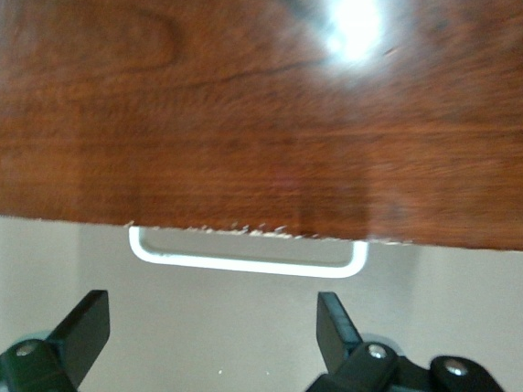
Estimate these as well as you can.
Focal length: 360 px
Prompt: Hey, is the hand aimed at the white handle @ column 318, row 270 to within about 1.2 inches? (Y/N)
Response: N.

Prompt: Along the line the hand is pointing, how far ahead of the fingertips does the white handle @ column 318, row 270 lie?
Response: 7.5 centimeters.

